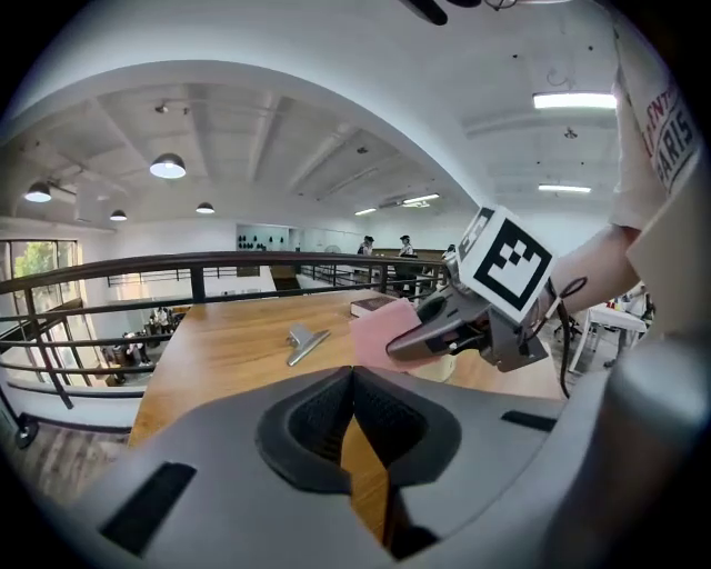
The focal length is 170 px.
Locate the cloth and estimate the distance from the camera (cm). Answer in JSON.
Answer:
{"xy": [382, 332], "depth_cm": 19.6}

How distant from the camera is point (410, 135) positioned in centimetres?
122.4

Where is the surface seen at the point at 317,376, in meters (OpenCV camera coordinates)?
(-0.021, 0.053, 0.090)

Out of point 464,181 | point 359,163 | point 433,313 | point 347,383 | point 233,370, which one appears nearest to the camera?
point 347,383

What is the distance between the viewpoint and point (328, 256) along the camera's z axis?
3.335 ft

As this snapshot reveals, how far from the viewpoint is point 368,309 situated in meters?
0.57

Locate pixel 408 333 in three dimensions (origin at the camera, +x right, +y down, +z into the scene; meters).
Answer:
(0.062, 0.054, 0.178)

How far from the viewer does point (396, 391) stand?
0.234 ft

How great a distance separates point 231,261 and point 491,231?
3.000ft

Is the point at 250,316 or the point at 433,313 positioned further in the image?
the point at 250,316

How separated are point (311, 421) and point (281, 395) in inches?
0.74

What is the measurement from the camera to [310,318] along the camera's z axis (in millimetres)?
568

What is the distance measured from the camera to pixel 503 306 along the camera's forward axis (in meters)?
0.10

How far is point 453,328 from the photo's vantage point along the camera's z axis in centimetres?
13.4

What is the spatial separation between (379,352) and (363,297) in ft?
2.36

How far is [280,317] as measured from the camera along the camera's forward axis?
1.806 ft

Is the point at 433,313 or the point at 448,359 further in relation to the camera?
the point at 448,359

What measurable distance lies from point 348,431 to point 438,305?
0.671 ft
